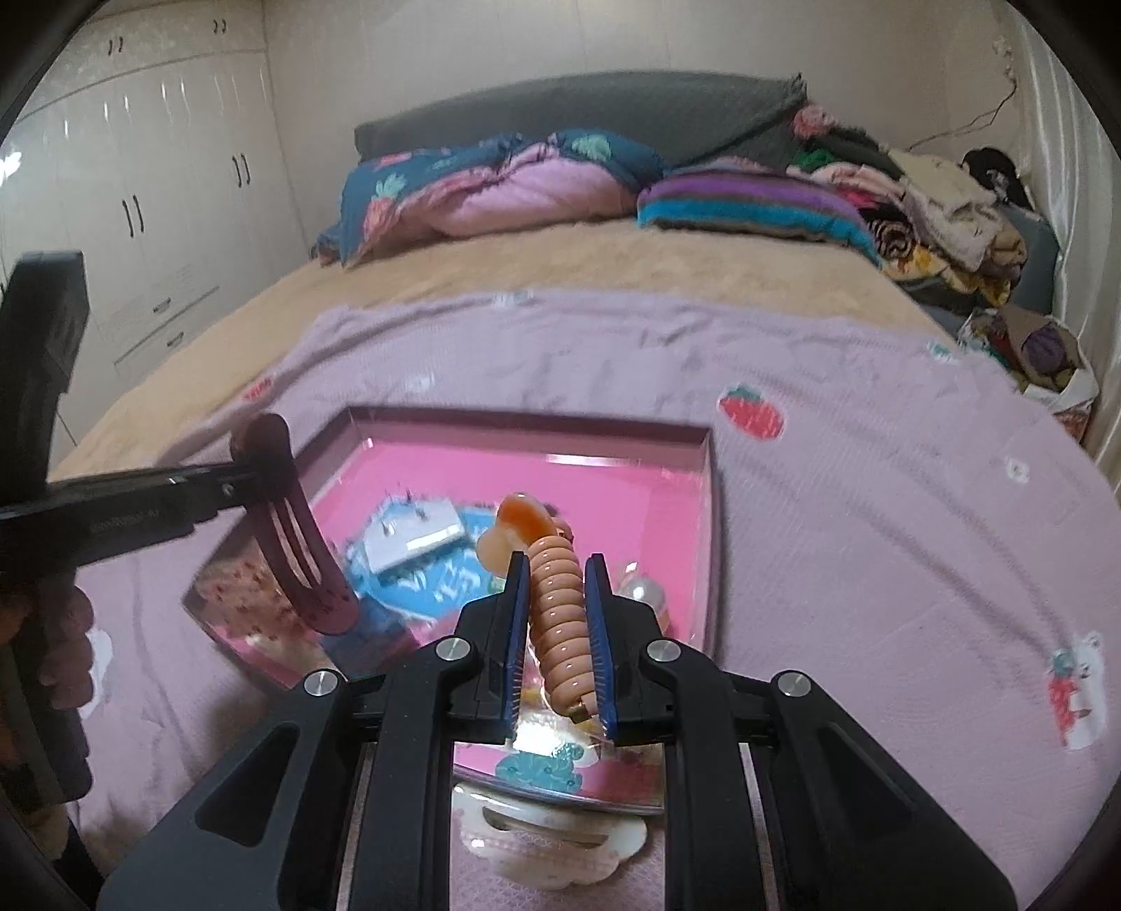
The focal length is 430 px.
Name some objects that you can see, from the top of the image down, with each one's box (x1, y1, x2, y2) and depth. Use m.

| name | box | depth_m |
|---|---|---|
| gray headboard | [355, 71, 806, 167] | 1.294 |
| striped pillow | [638, 158, 880, 266] | 0.819 |
| pink storage box | [186, 409, 719, 813] | 0.279 |
| small white box | [364, 499, 466, 574] | 0.255 |
| blue plastic packet | [343, 500, 495, 623] | 0.235 |

